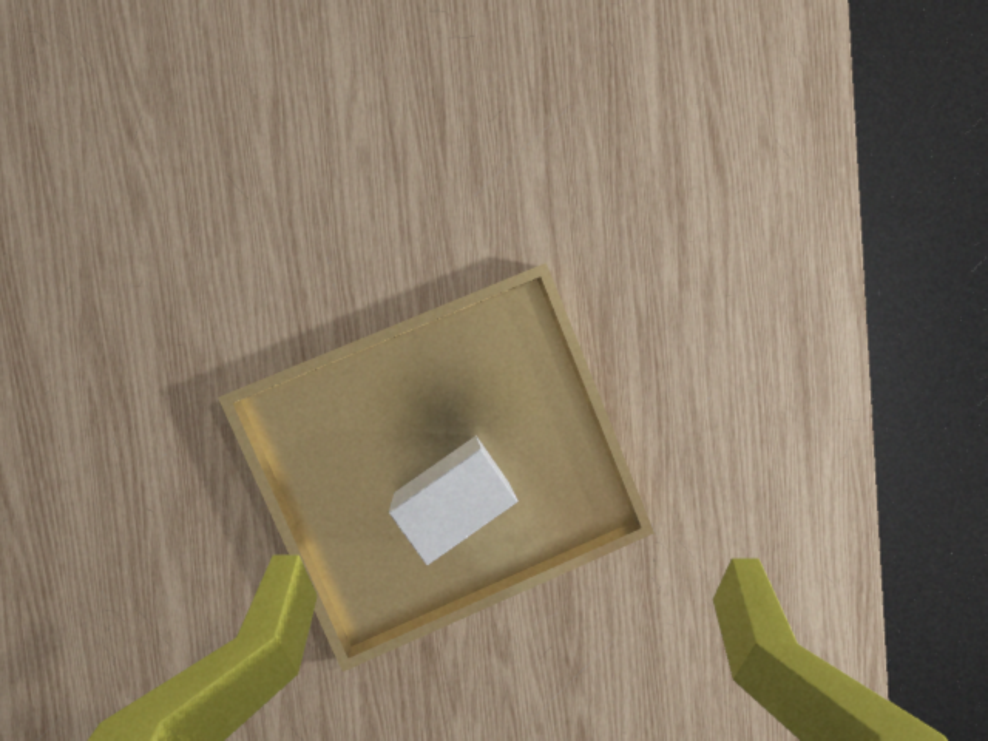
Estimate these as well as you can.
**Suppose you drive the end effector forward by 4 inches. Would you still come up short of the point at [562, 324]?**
Yes.

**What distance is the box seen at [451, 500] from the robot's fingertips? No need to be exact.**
About 10 inches from the box seen at [451, 500].

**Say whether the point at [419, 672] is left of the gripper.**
Yes.

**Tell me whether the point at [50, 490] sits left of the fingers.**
Yes.

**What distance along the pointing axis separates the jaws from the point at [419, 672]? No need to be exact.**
4 inches ahead.

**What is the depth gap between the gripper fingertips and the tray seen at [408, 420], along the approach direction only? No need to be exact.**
Something like 8 inches.

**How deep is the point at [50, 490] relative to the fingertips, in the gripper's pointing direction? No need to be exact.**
About 7 inches.

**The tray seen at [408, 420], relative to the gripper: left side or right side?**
My answer: left.

